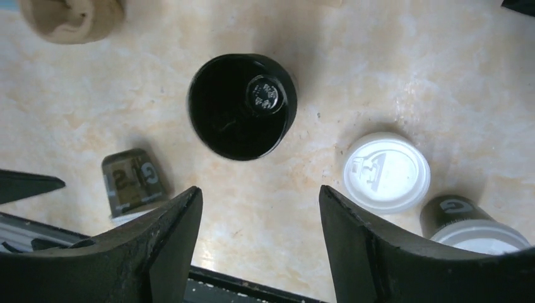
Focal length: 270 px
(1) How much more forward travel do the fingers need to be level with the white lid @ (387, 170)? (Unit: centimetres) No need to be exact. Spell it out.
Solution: ten centimetres
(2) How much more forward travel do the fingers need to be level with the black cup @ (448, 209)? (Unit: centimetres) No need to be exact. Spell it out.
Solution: six centimetres
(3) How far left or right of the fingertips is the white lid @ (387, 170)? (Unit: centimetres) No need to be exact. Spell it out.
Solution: right: fourteen centimetres
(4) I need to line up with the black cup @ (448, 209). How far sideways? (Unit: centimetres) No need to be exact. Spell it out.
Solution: right: twenty centimetres
